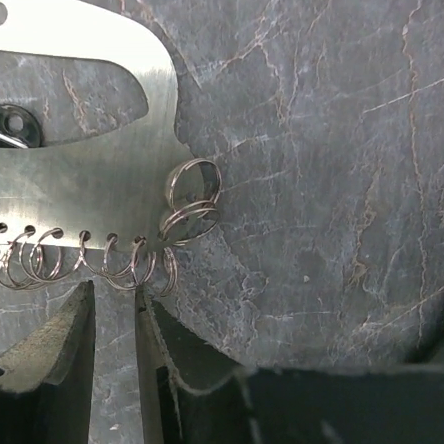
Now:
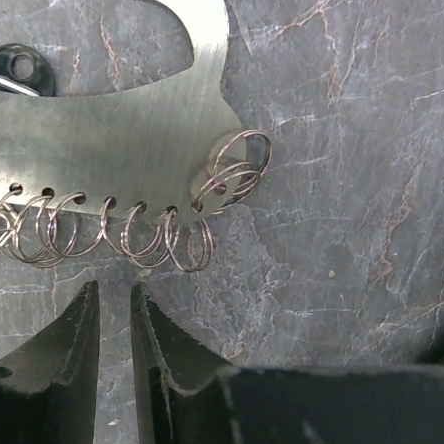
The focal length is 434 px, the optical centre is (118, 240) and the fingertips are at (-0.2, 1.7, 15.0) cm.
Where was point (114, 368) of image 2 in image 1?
[109, 376]
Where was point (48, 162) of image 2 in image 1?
[28, 203]
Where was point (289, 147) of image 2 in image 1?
[247, 165]
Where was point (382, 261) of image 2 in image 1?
[355, 264]
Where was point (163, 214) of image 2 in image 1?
[133, 243]
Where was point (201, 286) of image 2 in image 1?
[181, 297]
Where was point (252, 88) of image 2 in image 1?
[205, 117]
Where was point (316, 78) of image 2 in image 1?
[264, 102]
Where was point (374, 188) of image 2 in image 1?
[336, 196]
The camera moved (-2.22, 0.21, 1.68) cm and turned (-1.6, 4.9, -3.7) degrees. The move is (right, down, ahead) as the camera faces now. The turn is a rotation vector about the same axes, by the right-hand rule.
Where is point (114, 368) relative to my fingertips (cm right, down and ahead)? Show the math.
Same point in image 1: (109, 376)
Lens distortion: small
Without the rotation = (109, 376) rotated by (1.6, -4.9, 3.7) degrees = (64, 362)
Shift in x = 64 - 114 = -50 px
Pixels from centre = 64 - 118 = -54 px
Depth = (focal length · move right - pixels from centre · move ahead) / shift = (434 · (-2.22) - (-54) · 1.68) / (-50) = (-963.48 - (-90.72)) / (-50) = -872.76 / (-50) = 17.5 cm
Right of the camera = (x - centre x) · depth / focal length = (114 - 118) · 17.5 / 434 = -0.2 cm
Down from the camera = (y - centre y) · depth / focal length = (368 - 240) · 17.5 / 434 = 5.2 cm
Offset = (right, down, depth) - fingertips = (-0.2, 5.2, 17.5) - (-0.2, 1.7, 15.0) = (0.0, 3.5, 2.5) cm
Between the fingers? no
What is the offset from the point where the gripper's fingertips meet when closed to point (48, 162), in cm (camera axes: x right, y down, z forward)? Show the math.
Same point in image 1: (28, 203)
Lens distortion: small
Without the rotation = (28, 203) rotated by (1.6, -4.9, 3.7) degrees = (-9, 183)
Shift in x = -9 - 48 = -57 px
Pixels from centre = -9 - 118 = -127 px
Depth = (focal length · move right - pixels from centre · move ahead) / shift = (434 · (-2.22) - (-127) · 1.68) / (-57) = (-963.48 - (-213.36)) / (-57) = -750.12 / (-57) = 13.2 cm
Right of the camera = (x - centre x) · depth / focal length = (48 - 118) · 13.2 / 434 = -2.1 cm
Down from the camera = (y - centre y) · depth / focal length = (162 - 240) · 13.2 / 434 = -2.4 cm
Offset = (right, down, depth) - fingertips = (-2.1, -2.4, 13.2) - (-0.2, 1.7, 15.0) = (-1.9, -4.1, -1.8) cm
Between the fingers? no
